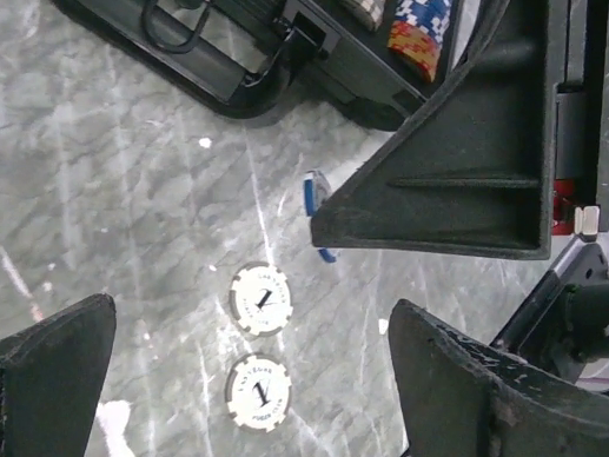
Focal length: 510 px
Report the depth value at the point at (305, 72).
0.316 meters
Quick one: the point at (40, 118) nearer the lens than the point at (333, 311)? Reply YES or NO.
YES
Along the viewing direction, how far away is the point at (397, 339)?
0.141 meters
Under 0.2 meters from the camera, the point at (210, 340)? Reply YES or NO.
NO
